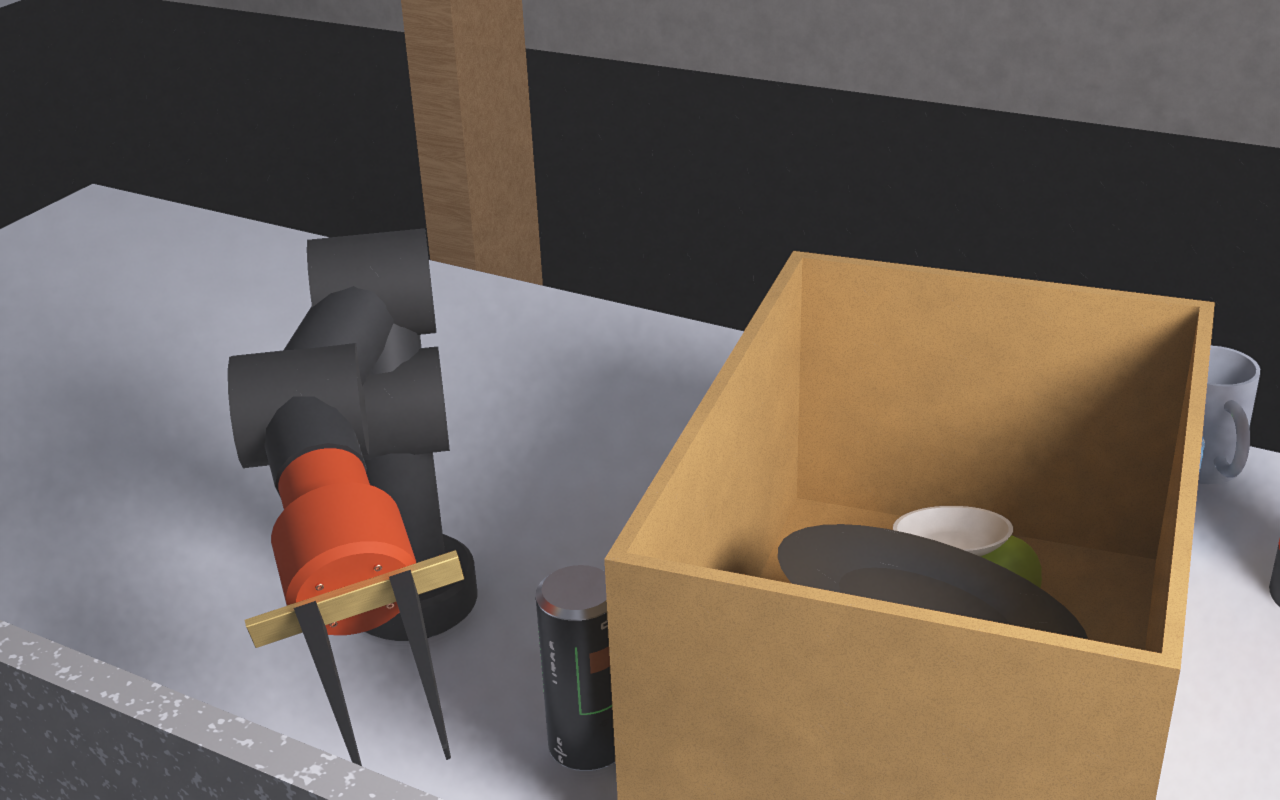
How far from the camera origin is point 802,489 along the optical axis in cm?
126.5

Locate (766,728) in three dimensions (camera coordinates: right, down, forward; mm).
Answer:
(71, 184, 871)

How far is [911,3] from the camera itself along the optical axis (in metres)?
4.283

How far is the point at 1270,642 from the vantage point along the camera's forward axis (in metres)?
1.104

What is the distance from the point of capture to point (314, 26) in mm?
5177

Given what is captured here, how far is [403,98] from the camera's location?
4.559m

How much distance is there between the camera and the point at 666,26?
4.655m

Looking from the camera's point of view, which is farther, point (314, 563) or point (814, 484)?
point (814, 484)

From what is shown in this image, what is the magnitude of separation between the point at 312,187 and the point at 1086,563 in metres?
3.141

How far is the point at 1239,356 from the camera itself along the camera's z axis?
127.0cm

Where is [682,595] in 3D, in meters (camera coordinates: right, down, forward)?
(0.023, 0.106, 0.843)

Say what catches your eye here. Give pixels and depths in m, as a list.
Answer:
- can [576, 667]: 0.967 m

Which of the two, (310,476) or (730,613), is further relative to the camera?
(310,476)

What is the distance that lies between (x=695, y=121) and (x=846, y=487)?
318.9 centimetres

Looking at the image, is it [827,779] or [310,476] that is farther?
[310,476]

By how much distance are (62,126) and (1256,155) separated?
326.6cm

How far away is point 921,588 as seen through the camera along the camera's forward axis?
100.8 cm

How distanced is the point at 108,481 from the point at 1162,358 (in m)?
0.860
